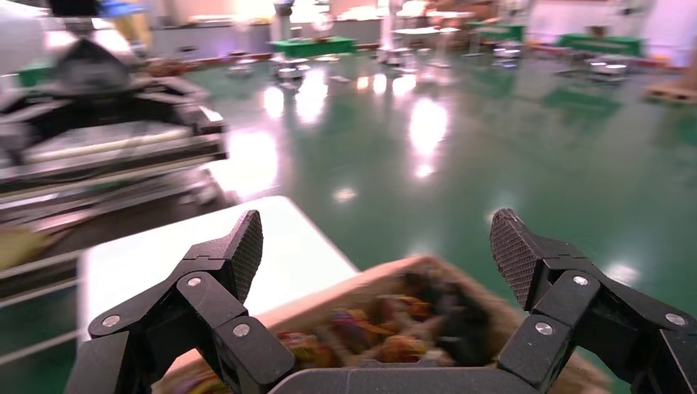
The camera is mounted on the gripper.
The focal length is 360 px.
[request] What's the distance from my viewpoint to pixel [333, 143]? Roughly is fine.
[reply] 129 in
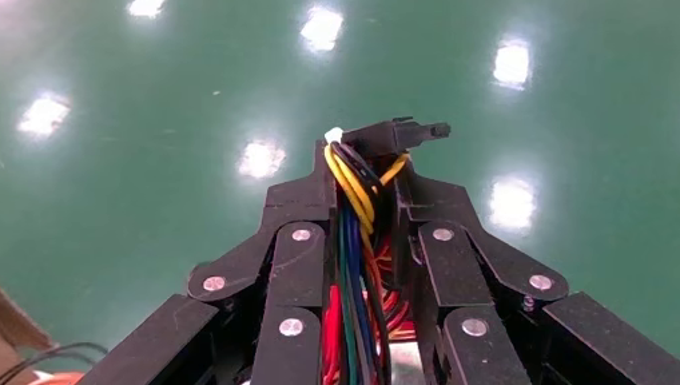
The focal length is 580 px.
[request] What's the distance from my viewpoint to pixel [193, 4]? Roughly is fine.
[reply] 84 in
